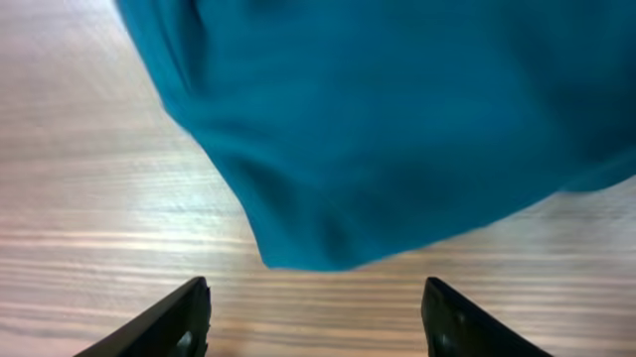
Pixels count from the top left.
Is the blue garment at pixel <392, 118> still farther away than 4 cm along the line the tool tip is pointing?

yes

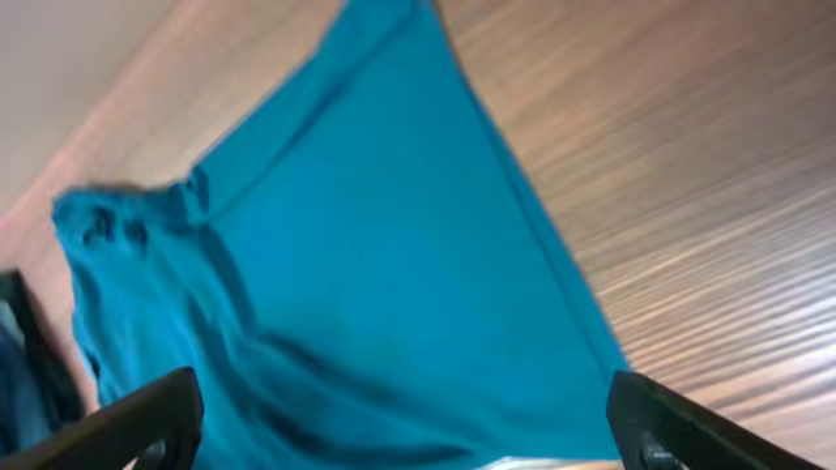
Is the blue garment at pixel <346, 273> still farther away than 20 cm along the line the tool tip is pointing?

yes

